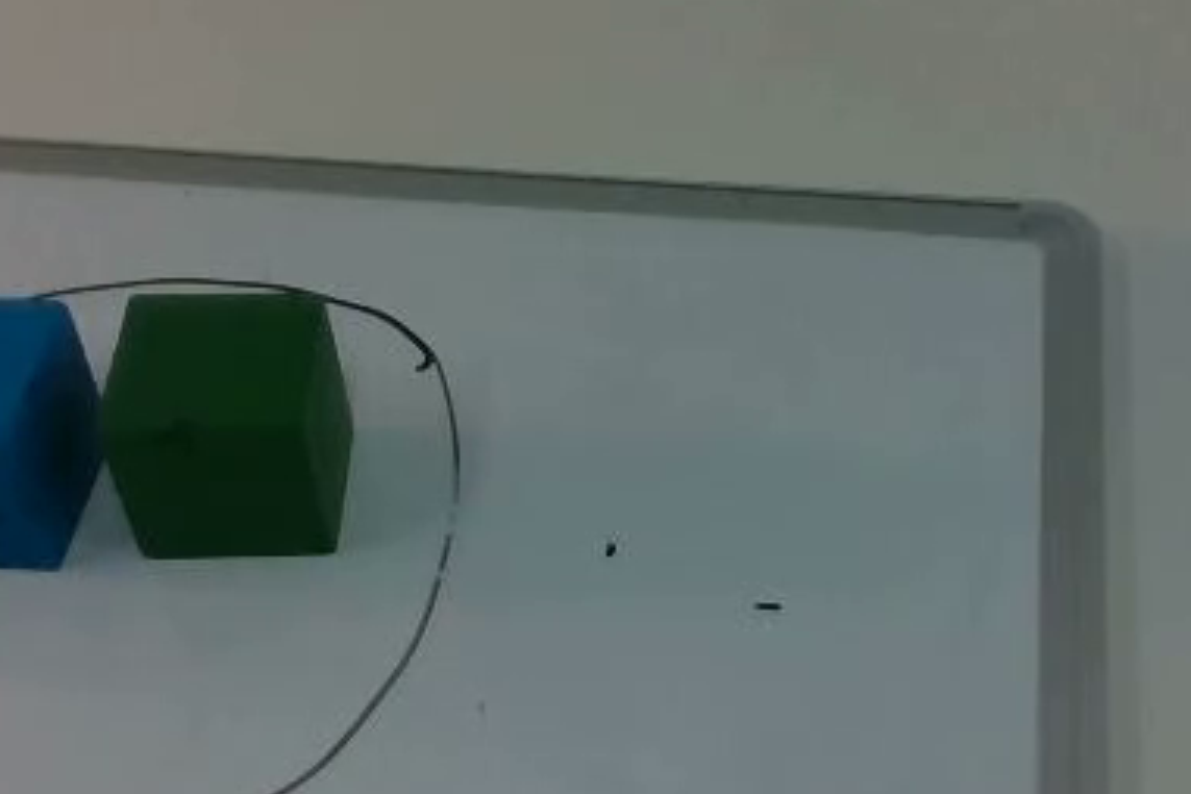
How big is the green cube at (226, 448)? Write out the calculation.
Actual size ≈ 6.5 cm
Edges: (226, 295), (226, 554)
Size in the image = 554 - 295 = 259 px
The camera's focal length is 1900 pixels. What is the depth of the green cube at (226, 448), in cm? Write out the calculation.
Depth = focal length × actual size / size in the image = 1900 × 6.5 / 259 = 47.7 cm
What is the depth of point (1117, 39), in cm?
64.0
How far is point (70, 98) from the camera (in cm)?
63.3
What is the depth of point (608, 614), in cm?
47.8
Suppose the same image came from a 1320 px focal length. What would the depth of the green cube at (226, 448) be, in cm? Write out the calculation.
Depth = focal length × actual size / size in the image = 1320 × 6.5 / 259 = 33.1 cm
